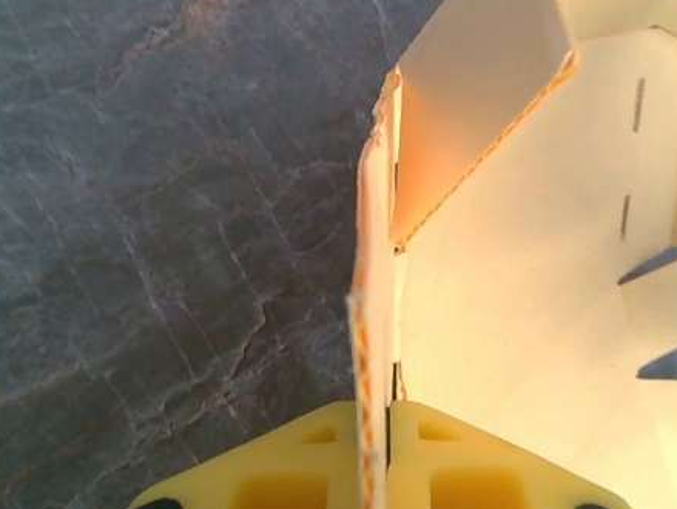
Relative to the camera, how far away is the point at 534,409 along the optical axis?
0.204m

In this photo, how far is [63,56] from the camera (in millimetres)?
124

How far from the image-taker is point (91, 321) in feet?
0.398

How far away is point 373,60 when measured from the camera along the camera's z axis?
7.11 inches

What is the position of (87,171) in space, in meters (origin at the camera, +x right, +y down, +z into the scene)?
(-0.051, -0.017, 0.124)

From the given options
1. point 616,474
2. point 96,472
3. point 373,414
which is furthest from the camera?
point 616,474

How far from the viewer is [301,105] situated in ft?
0.528

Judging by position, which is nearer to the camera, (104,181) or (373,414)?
(373,414)

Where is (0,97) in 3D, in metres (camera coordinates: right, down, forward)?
(-0.064, -0.030, 0.116)

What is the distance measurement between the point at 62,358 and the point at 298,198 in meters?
0.066

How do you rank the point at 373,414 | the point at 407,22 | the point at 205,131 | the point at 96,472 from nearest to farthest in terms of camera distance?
1. the point at 373,414
2. the point at 96,472
3. the point at 205,131
4. the point at 407,22

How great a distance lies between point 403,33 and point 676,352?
19.9cm

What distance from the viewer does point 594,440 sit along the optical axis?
0.224 meters

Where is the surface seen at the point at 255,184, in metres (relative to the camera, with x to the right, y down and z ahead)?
(-0.020, -0.017, 0.149)

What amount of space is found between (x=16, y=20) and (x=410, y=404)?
105 millimetres

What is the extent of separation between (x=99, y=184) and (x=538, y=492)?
3.97 inches

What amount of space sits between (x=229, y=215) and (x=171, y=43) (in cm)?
4.2

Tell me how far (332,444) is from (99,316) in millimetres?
64

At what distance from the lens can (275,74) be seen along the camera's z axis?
157 millimetres

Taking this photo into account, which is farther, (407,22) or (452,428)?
(407,22)

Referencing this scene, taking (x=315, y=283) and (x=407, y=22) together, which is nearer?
(x=315, y=283)

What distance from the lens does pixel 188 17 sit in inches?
5.64

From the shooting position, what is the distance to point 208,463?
0.074 meters
